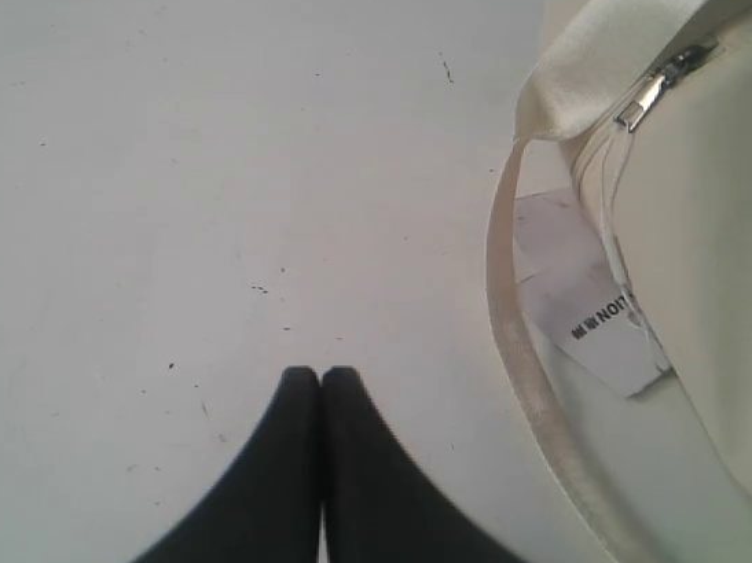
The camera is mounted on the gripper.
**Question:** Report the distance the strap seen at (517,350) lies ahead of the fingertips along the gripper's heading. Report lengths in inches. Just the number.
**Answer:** 5.2

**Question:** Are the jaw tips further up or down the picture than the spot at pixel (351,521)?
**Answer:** up

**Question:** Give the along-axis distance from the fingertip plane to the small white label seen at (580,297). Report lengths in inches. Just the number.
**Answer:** 6.1

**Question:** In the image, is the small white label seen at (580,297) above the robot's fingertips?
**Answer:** yes

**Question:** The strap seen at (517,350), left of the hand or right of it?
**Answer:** right

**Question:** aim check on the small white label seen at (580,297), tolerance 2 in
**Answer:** no

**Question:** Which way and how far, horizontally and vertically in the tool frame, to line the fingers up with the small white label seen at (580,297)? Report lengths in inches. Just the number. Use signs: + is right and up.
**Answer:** [4.4, -2.0]

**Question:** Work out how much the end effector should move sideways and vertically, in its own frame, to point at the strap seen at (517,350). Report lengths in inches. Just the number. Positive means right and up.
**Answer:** [3.1, -2.5]

